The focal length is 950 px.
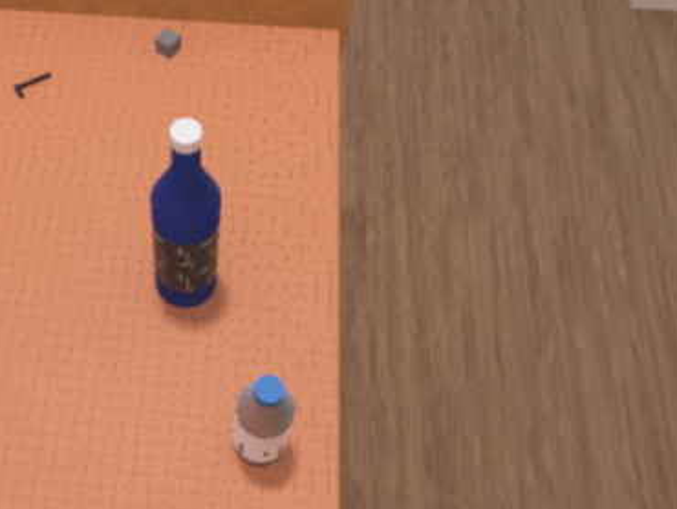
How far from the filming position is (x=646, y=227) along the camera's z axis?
6.809ft

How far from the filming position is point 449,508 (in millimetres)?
1711

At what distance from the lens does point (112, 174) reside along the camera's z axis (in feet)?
4.00

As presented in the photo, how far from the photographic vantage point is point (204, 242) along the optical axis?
1017 millimetres

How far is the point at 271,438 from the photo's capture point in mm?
975

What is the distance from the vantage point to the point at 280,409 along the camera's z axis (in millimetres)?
953

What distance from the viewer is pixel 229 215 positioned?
3.976 ft

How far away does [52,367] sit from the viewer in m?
1.07
